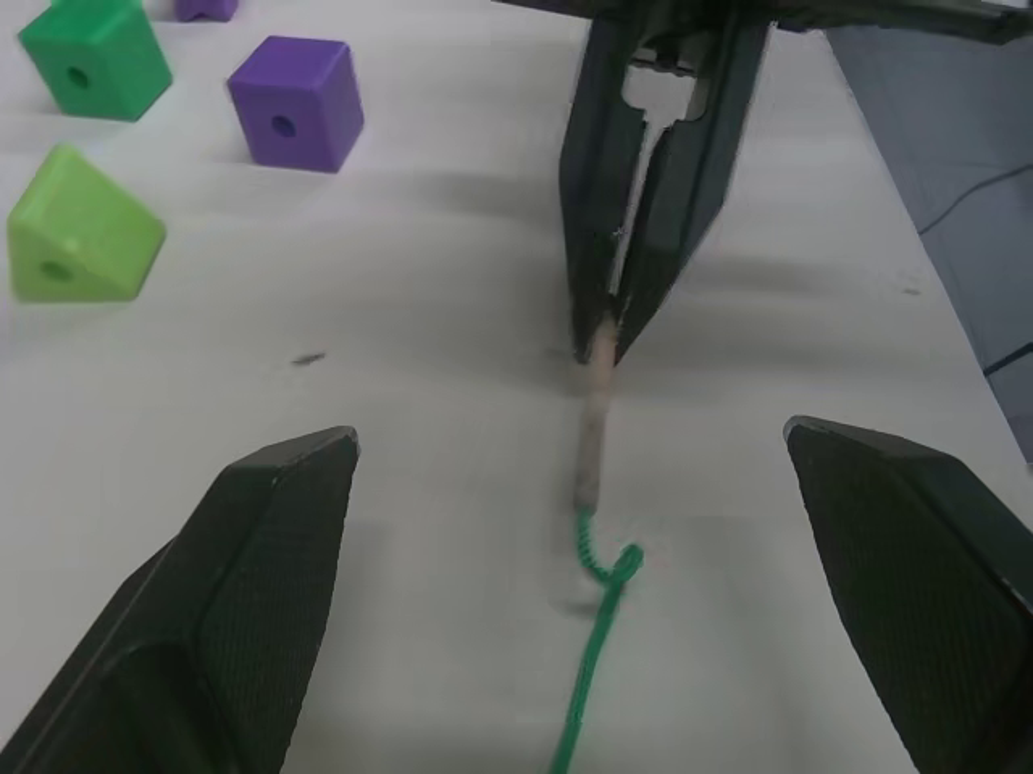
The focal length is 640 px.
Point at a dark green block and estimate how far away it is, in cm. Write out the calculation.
Pixel: (94, 49)
Opposite edges: (50, 88), (150, 29)
Size in the image = √((150 - 50)² + (88 - 29)²) = 116 px
Actual size ≈ 3.9 cm
Distance from the camera = focal length × actual size / size in the image = 640 × 3.9 / 116 = 21.5 cm
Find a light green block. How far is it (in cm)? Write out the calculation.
Pixel: (84, 242)
Opposite edges: (43, 300), (118, 186)
Size in the image = √((118 - 43)² + (300 - 186)²) = 136 px
Actual size ≈ 3.7 cm
Distance from the camera = focal length × actual size / size in the image = 640 × 3.7 / 136 = 17.4 cm
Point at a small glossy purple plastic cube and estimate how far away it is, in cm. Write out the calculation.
Pixel: (296, 89)
Opposite edges: (233, 99), (360, 108)
Size in the image = √((360 - 233)² + (108 - 99)²) = 127 px
Actual size ≈ 3.9 cm
Distance from the camera = focal length × actual size / size in the image = 640 × 3.9 / 127 = 19.7 cm
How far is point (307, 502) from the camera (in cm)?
8.0
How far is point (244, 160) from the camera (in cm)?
20.7
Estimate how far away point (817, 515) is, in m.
0.092
